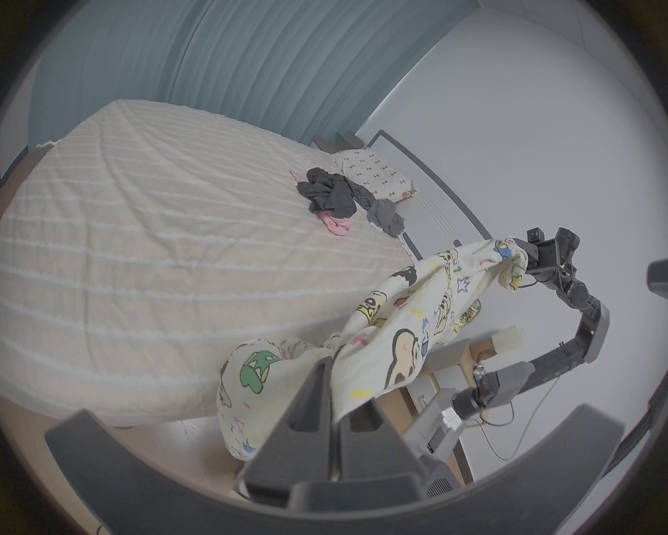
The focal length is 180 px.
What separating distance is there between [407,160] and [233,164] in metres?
1.21

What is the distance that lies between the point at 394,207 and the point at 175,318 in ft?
3.70

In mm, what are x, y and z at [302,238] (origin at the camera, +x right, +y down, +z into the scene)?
(-100, -96, 587)

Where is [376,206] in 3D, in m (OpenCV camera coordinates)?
(0.269, -0.373, 1.057)

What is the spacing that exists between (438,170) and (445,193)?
0.629ft

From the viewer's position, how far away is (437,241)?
3.497ft

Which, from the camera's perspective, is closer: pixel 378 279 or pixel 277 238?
pixel 277 238

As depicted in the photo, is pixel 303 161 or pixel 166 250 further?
pixel 303 161

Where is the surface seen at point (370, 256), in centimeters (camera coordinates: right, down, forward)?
(16.7, -4.8, 78.4)

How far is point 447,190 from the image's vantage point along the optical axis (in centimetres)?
100.0

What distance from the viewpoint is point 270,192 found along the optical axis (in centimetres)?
63.8

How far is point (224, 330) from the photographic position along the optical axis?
0.30m

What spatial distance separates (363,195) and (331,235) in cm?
55.4

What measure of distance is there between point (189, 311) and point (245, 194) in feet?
1.40

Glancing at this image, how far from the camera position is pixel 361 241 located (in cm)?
81.7

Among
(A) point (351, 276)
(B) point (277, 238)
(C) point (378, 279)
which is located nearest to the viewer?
(B) point (277, 238)

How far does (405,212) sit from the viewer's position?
1230 millimetres

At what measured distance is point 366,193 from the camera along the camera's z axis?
1.09 meters

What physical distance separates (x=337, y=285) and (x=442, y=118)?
1476 mm

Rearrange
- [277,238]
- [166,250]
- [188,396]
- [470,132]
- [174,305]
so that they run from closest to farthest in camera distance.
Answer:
[188,396] < [174,305] < [166,250] < [277,238] < [470,132]

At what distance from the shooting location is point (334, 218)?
0.70m

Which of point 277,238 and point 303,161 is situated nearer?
point 277,238

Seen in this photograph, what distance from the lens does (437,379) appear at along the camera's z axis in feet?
2.52
